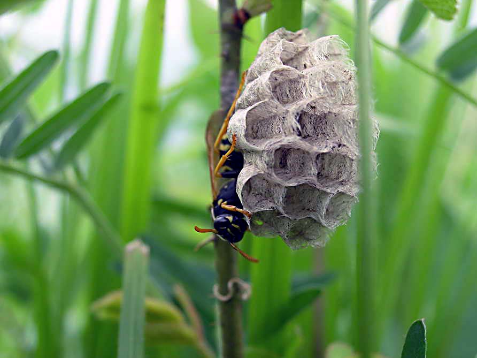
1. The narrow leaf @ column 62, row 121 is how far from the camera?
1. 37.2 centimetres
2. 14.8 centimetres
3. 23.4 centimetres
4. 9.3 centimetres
4
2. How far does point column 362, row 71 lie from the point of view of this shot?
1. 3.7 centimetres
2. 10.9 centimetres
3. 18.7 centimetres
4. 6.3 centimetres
4
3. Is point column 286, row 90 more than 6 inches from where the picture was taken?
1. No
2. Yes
1
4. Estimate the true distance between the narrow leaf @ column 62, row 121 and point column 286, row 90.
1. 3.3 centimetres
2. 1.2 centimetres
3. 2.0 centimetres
1
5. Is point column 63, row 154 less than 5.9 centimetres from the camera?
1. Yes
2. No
2
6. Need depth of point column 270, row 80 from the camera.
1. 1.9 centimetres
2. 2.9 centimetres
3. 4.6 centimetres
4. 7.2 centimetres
4
